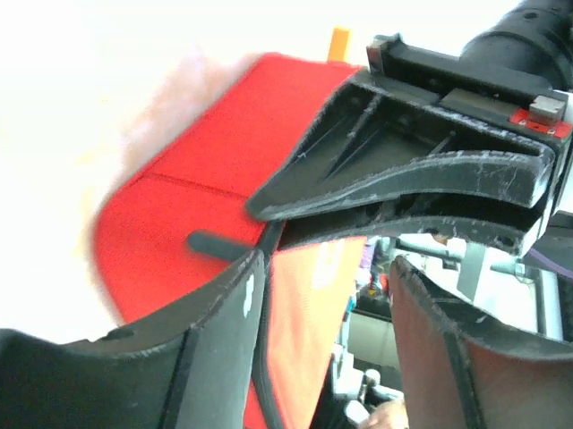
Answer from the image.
In this picture, how far from the camera is the spot at pixel (x=480, y=42), in millimeters? Return JSON.
Answer:
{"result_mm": 170}
Checking: how far is the spot at pixel (x=543, y=340) from my camera right now, in millimeters? Return JSON.
Answer:
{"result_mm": 66}
Does the spot at pixel (x=431, y=100) fall at a range of less than 260 millimeters from the camera? Return JSON.
Answer:
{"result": true}
What's the depth to the spot at pixel (x=137, y=135), in millimeters? Return JSON.
Answer:
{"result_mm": 214}
I need to know which is nearer the camera, the spot at pixel (x=356, y=130) or the spot at pixel (x=114, y=130). Return JSON.
Answer:
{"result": "spot at pixel (x=356, y=130)"}
How far apart, point to point, are the spot at pixel (x=480, y=42) and the spot at pixel (x=137, y=135), in millimeters? Return JSON.
Answer:
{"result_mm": 178}
camera to the spot at pixel (x=505, y=47) distance pls
Measure in millimeters. Return JSON.
Answer:
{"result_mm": 162}
How far from the spot at pixel (x=543, y=340) is the spot at pixel (x=114, y=130), in millimeters? Return JSON.
Answer:
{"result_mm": 197}
